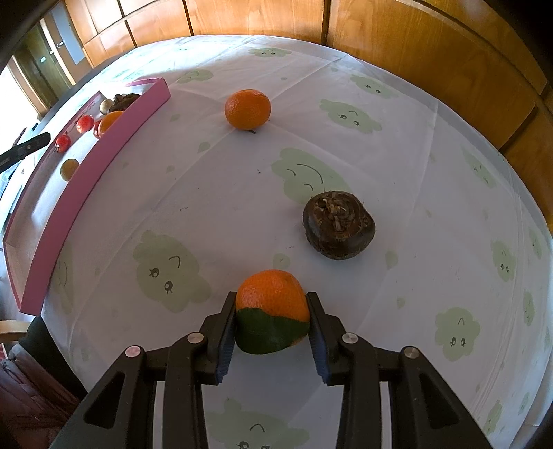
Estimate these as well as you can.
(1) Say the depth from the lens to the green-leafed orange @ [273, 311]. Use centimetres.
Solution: 9.4 cm
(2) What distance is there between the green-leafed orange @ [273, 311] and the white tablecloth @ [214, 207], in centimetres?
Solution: 8.6 cm
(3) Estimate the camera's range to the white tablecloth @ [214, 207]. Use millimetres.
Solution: 145 mm
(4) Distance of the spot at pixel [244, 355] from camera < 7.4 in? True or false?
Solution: true
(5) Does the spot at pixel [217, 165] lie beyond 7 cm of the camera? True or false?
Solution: true
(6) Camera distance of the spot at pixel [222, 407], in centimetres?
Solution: 10.0 cm
